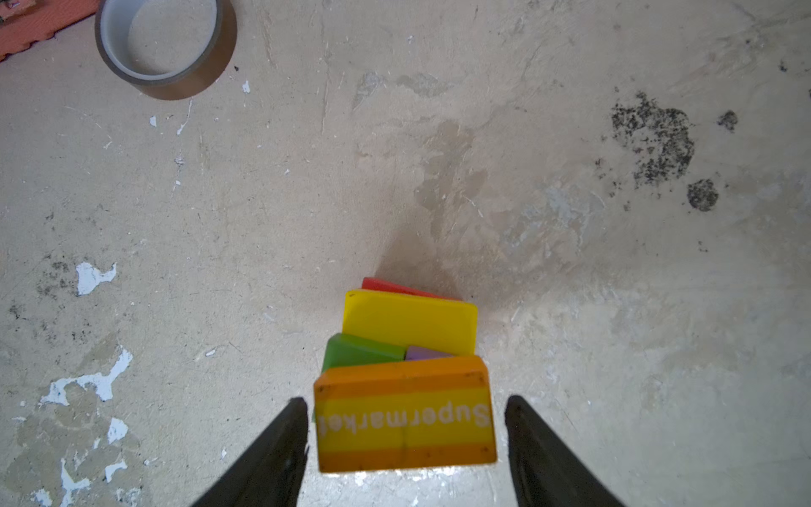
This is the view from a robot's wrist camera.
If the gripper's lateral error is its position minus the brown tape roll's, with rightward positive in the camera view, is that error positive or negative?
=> Positive.
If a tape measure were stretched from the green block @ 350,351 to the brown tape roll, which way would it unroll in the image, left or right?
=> Left.
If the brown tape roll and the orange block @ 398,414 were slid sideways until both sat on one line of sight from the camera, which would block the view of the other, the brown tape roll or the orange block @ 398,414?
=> The orange block.
